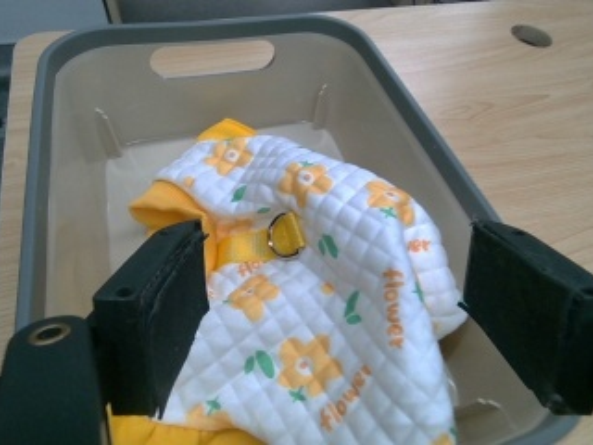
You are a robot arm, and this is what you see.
<question>How much more distant than the surface at 443,290 is the surface at 338,151, in cm? Roughly is fine.</question>
<answer>About 12 centimeters further away.</answer>
<question>Depth to the surface at 558,165, please. [cm] Roughly is fine.</question>
<answer>About 34 centimeters.</answer>
<question>Guess how far the surface at 288,358 is from the lens. [cm] Roughly is fine.</question>
<answer>About 18 centimeters.</answer>
